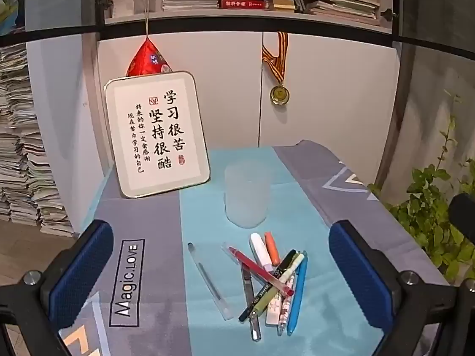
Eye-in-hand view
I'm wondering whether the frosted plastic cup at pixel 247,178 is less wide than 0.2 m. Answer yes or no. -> Yes.
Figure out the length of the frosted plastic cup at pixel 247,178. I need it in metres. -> 0.115
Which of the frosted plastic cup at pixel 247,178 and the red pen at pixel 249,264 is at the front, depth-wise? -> red pen
